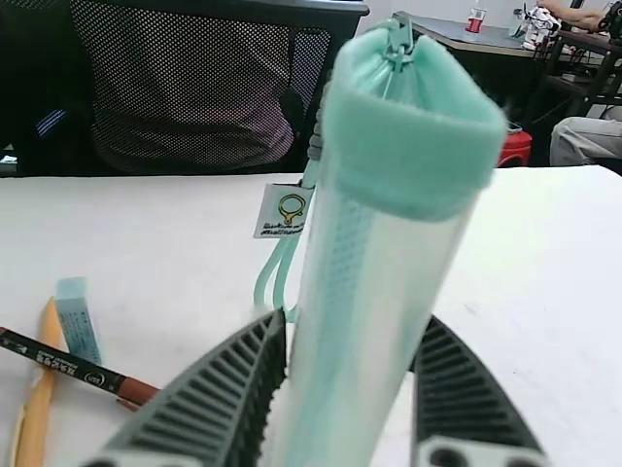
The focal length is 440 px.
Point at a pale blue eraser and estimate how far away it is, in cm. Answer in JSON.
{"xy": [70, 299], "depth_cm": 24.1}
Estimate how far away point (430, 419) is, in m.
0.088
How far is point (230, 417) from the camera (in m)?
0.088
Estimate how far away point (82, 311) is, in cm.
24.8
